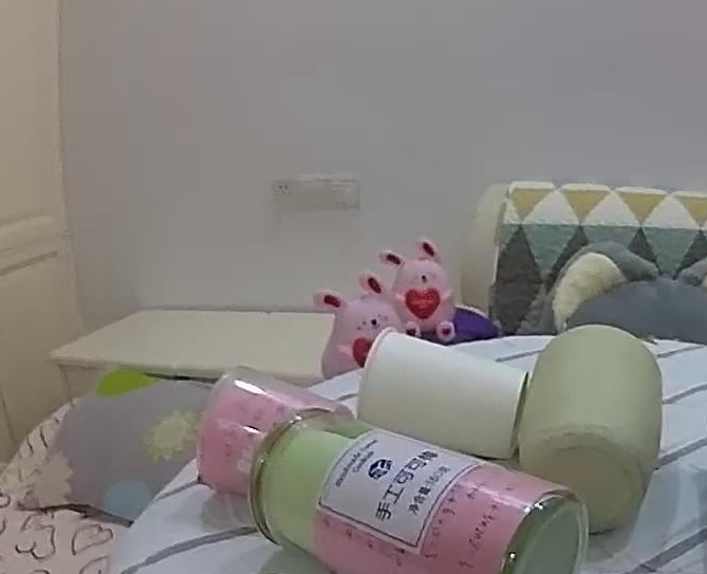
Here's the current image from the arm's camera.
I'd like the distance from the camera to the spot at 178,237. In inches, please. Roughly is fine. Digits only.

70

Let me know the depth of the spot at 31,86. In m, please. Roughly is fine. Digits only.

1.80

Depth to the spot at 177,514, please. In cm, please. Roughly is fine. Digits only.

33

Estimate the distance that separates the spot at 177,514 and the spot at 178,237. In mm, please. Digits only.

1526

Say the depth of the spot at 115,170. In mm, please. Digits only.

1833

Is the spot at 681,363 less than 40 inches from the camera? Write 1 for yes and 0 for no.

1

